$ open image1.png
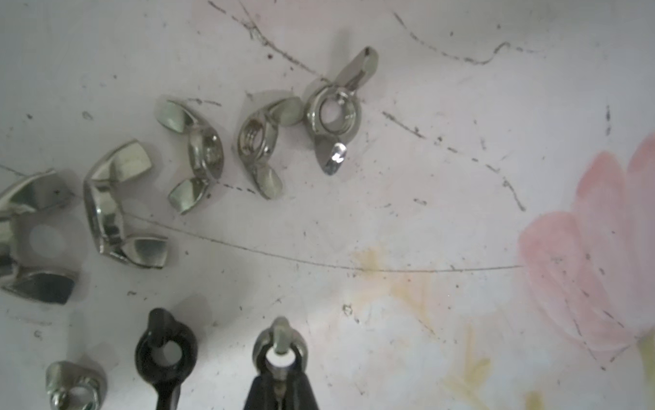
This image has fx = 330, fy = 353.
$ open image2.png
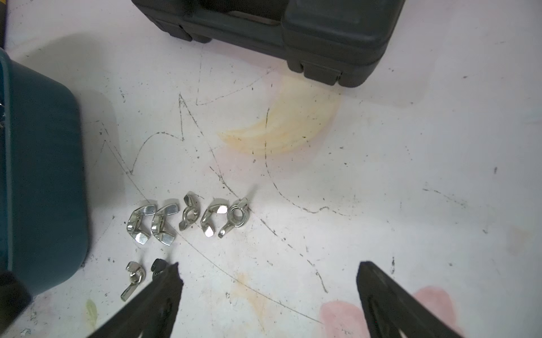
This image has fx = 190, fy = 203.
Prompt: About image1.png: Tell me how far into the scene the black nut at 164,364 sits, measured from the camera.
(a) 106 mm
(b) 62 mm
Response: a

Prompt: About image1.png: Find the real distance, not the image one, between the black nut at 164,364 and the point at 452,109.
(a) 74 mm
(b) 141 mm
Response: b

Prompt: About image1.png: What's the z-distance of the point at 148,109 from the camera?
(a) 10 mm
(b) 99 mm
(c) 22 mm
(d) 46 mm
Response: b

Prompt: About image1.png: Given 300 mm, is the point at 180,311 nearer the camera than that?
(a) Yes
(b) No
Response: a

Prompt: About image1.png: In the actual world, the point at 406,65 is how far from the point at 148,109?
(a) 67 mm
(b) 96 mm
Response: b

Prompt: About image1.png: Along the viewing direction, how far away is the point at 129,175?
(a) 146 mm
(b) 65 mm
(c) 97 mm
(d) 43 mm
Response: c

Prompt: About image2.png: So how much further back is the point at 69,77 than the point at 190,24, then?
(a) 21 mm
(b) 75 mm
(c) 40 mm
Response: b

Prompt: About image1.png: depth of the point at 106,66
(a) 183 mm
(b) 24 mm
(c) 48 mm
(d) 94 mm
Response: d

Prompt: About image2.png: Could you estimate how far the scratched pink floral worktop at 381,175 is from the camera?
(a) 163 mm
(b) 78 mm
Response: a

